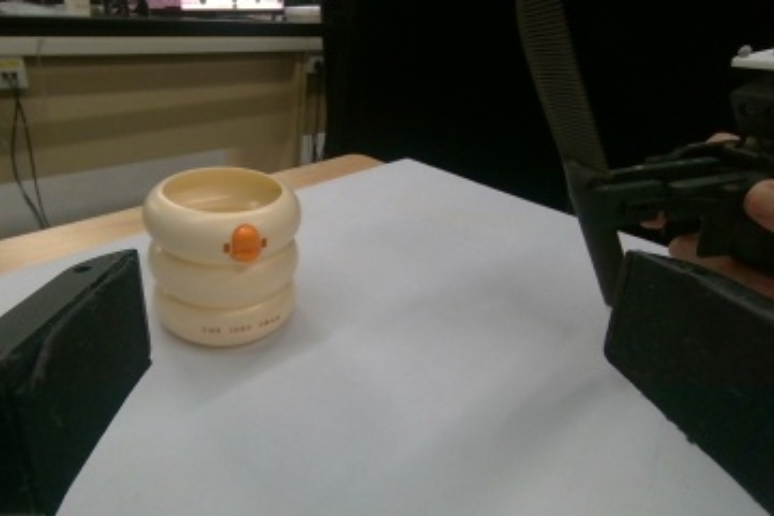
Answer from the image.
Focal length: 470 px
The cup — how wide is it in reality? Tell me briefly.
The cup: about 9.8 cm.
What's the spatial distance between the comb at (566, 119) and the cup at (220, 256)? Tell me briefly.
Roughly 20.8 cm in a straight line.
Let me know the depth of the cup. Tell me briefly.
Estimated at 27.7 cm.
